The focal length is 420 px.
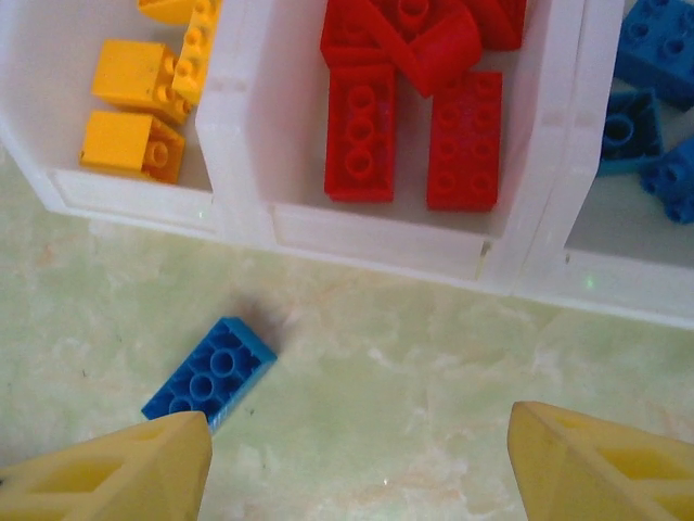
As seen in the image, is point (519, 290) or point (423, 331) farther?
point (423, 331)

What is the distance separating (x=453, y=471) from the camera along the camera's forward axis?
20.2 cm

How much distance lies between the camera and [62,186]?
0.21 m

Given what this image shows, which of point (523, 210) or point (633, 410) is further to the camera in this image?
point (633, 410)

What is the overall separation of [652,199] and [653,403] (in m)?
0.09

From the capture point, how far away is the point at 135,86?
221 mm

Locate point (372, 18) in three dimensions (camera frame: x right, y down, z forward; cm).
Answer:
(1.0, -10.6, 18.3)

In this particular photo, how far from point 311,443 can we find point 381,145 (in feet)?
0.51

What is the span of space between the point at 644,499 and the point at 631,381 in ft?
0.55

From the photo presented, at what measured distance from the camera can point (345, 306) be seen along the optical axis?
8.72 inches

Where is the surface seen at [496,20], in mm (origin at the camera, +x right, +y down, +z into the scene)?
(67, -110, 192)

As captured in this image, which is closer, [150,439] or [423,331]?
[150,439]

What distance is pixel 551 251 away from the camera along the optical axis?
0.510 feet

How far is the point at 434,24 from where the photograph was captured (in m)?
0.18

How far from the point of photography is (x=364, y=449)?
0.692ft

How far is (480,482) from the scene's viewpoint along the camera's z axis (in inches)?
7.83

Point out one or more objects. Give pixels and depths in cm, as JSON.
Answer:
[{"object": "flat blue lego", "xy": [211, 375], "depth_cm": 21.0}, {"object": "tray wall", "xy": [380, 233], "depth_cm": 17.8}]

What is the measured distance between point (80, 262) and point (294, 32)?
0.19 m
